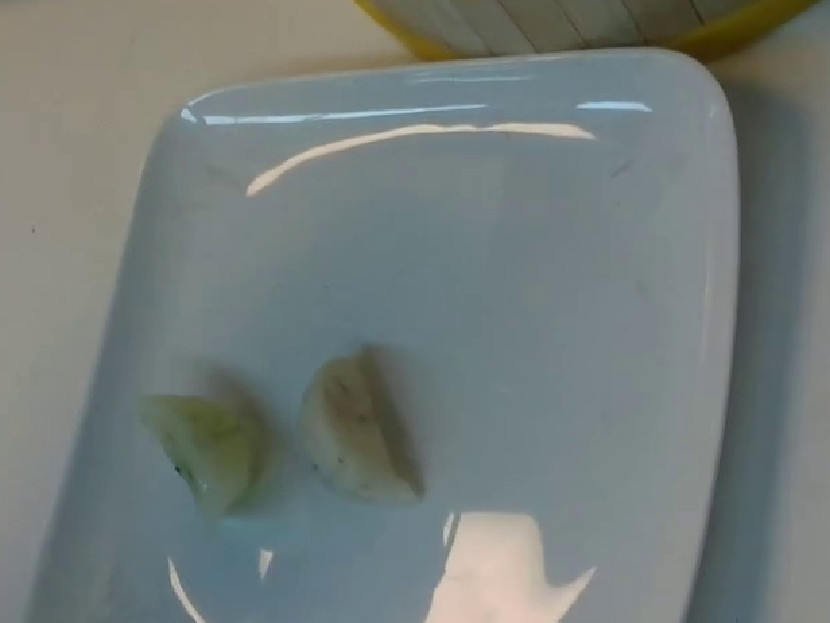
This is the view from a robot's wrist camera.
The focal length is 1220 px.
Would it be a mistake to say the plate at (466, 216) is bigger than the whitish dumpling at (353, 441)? no
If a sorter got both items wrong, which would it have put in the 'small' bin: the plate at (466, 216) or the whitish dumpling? the plate
